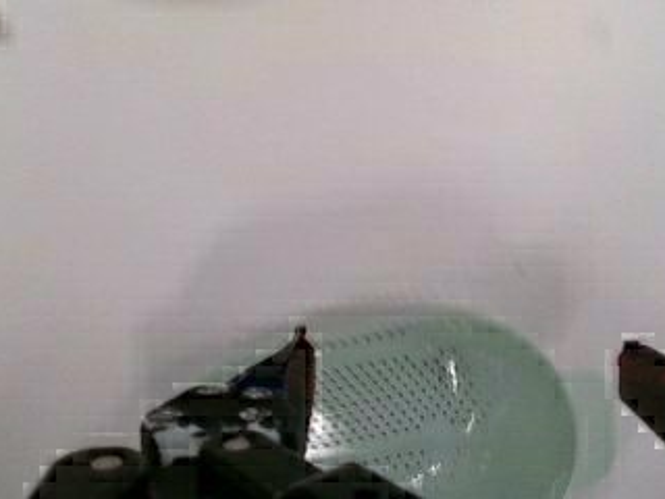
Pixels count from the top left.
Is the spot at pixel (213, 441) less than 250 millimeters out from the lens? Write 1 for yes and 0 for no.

1

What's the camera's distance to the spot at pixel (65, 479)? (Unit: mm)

94 millimeters.

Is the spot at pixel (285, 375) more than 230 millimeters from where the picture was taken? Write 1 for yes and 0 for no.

0

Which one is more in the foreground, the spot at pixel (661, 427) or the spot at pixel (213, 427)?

The spot at pixel (213, 427).

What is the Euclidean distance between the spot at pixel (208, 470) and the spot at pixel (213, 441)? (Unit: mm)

5 millimeters.

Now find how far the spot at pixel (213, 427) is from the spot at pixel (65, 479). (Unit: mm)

26 millimeters.

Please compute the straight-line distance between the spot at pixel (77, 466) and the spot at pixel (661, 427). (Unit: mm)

128 millimeters.

